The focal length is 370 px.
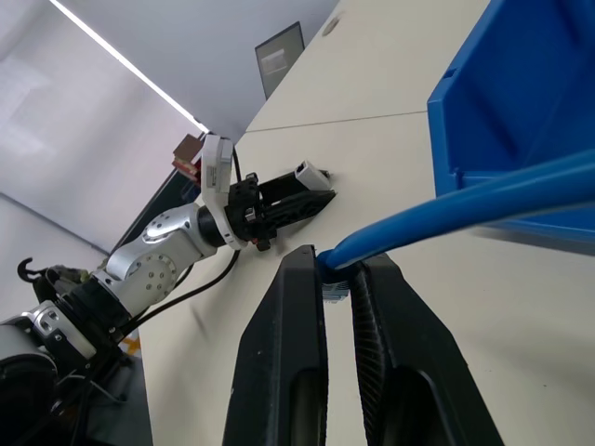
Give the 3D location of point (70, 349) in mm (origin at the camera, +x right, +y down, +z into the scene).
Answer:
(-192, 110, 314)

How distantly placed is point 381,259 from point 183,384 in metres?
0.324

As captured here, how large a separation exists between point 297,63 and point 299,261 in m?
0.719

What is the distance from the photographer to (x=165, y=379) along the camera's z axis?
1.227 feet

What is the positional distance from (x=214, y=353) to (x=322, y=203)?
171 mm

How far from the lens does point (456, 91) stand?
179 millimetres

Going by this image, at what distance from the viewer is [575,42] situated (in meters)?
0.221

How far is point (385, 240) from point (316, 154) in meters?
0.361

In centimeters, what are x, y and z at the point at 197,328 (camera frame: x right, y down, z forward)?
(-10.0, 11.1, 38.5)

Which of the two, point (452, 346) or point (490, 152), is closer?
point (452, 346)

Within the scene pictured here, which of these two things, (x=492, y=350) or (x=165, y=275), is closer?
(x=492, y=350)

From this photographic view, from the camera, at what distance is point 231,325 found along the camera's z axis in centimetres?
34.2

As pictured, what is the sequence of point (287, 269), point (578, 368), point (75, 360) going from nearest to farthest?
point (287, 269) → point (578, 368) → point (75, 360)

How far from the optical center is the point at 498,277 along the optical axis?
0.192m

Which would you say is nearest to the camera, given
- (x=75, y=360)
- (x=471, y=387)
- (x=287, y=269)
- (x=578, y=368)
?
(x=471, y=387)

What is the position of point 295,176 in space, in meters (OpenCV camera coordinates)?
(0.002, -0.045, 0.354)

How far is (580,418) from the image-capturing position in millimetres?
138

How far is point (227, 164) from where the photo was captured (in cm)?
33.1

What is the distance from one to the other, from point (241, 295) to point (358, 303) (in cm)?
29.2

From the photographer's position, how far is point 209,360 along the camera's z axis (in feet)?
1.104

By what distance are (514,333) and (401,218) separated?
146 millimetres

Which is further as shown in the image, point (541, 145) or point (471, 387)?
point (541, 145)

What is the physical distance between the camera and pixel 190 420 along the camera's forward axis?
1.011 ft
